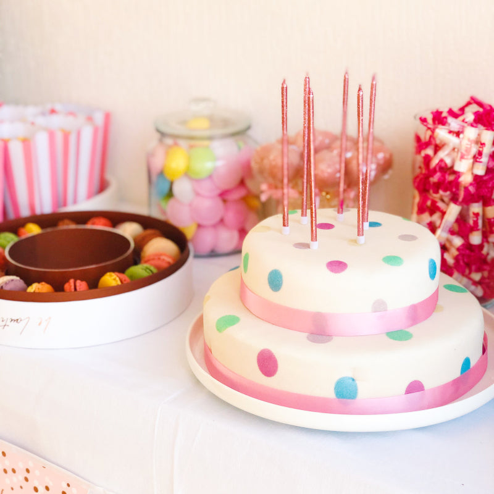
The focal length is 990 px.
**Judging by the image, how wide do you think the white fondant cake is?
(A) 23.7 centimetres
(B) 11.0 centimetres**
A

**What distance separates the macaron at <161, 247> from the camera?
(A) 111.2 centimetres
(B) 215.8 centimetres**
A

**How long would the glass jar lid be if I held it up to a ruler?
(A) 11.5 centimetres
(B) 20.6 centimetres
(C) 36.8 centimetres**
A

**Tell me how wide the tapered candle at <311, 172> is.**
0.4 centimetres.

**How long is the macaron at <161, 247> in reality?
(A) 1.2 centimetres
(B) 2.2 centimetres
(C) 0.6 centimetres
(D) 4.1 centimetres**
D

